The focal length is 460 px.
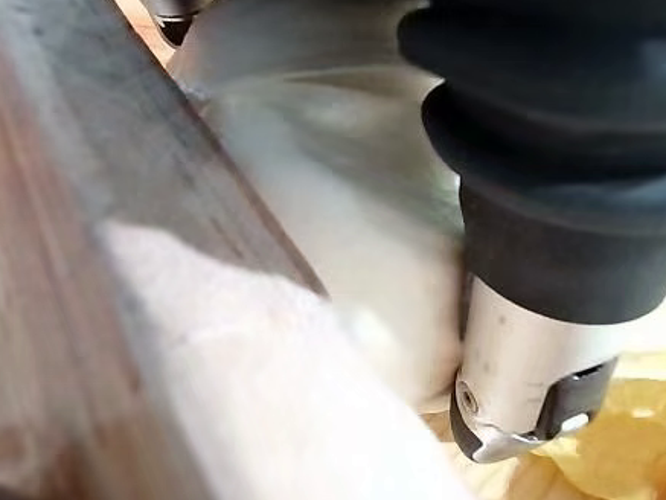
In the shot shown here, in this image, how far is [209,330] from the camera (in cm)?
6.1

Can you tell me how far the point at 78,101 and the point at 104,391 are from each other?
50 mm

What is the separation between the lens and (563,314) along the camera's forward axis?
70 millimetres

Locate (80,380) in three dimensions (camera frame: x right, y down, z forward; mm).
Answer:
(-37, 19, 69)

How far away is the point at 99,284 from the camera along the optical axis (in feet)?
0.207

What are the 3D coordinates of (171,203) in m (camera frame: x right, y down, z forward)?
(-0.025, -0.007, 0.073)

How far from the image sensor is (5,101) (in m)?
0.087

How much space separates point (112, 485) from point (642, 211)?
82mm

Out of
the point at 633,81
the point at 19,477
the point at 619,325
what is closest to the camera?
the point at 633,81

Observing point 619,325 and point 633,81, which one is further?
point 619,325

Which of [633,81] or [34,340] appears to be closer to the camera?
[633,81]

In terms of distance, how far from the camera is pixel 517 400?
0.076 m

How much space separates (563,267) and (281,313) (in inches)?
1.74

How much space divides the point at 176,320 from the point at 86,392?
2.0 centimetres

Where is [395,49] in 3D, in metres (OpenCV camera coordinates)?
(0.012, -0.039, 0.089)

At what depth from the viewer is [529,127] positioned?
2.45 inches

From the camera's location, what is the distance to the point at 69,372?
2.80 inches

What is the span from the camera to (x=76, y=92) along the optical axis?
83 millimetres

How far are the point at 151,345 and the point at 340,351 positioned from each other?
0.024 metres

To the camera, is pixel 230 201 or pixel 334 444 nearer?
pixel 334 444

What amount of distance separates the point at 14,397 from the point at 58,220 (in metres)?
0.046

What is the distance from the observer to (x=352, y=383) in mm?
61

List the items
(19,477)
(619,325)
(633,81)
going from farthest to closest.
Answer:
1. (19,477)
2. (619,325)
3. (633,81)
